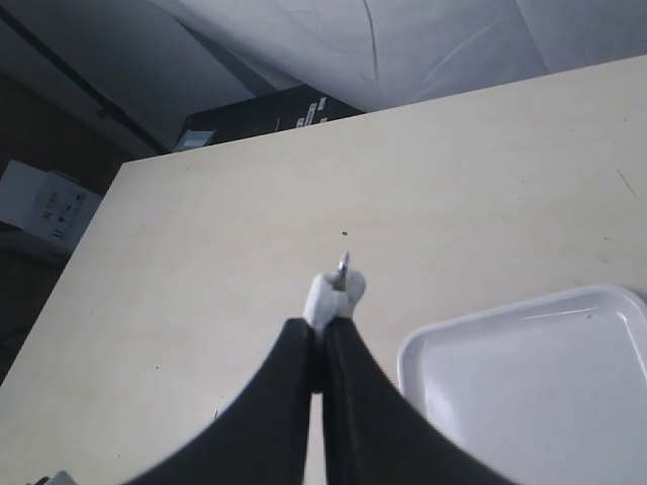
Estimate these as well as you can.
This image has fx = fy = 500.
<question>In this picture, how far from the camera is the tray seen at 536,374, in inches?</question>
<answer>Roughly 14.9 inches</answer>
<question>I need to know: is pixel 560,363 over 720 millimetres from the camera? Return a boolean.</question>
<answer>False</answer>
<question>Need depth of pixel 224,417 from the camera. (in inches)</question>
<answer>Roughly 3.0 inches</answer>
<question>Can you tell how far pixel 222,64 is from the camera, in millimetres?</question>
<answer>Roughly 1273 millimetres</answer>
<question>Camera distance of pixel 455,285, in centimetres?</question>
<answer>Roughly 45.7 centimetres</answer>
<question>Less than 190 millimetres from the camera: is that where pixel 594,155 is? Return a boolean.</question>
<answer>False</answer>
